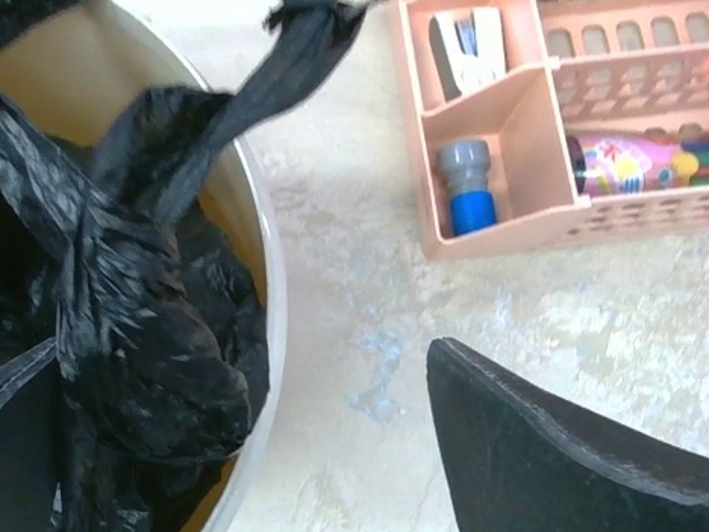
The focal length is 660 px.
Prompt: What's the camera's distance to pixel [391, 328]?
Response: 42.5cm.

Prompt: What's the camera's distance to pixel [658, 453]?
Response: 9.0cm.

Prompt: What's the camera's distance to pixel [402, 8]?
Response: 43.1cm.

Prompt: What's the camera's distance to pixel [550, 526]?
Response: 9.4cm.

Prompt: What's the camera's distance to pixel [431, 288]?
Response: 43.3cm.

